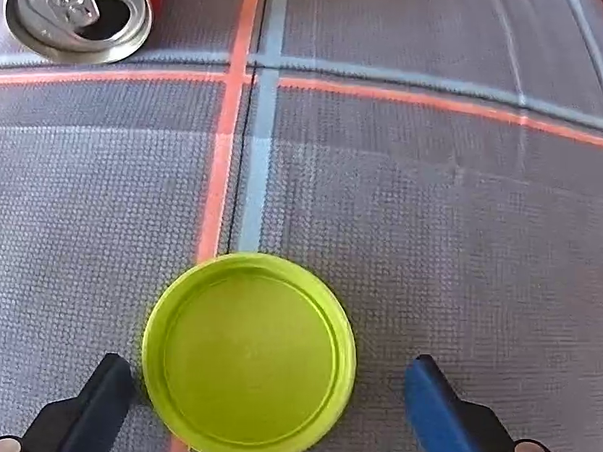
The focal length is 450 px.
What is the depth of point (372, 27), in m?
0.159
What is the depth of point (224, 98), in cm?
14.7
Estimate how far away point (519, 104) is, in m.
0.150
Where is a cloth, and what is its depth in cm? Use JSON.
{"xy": [459, 212], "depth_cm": 13.6}
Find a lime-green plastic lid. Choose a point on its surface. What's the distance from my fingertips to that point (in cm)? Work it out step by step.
Where the fingertips would meet: at (266, 372), depth: about 12.9 cm
Lime-green plastic lid: at (247, 358), depth: about 11.9 cm
Ahead = object depth - fingertip depth = 11.9 - 12.9 = -1.0 cm
Right of the fingertips: about -0.5 cm
Down from the fingertips: about -0.7 cm
Straight-line distance = sqrt(ahead^2 + right^2 + down^2) = sqrt((-1.0)^2 + (-0.5)^2 + (-0.7)^2) = 1.3 cm
